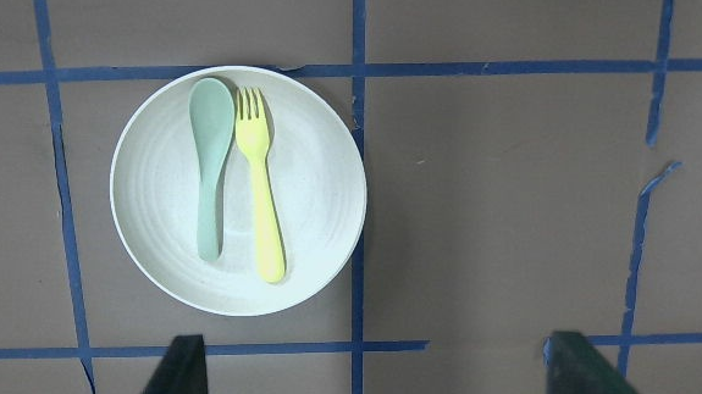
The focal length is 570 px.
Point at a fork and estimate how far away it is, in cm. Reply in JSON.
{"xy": [260, 199], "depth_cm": 45.5}
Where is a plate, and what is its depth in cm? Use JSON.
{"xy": [155, 188], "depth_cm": 45.4}
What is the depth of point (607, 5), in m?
0.436
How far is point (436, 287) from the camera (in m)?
0.491
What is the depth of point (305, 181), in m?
0.463
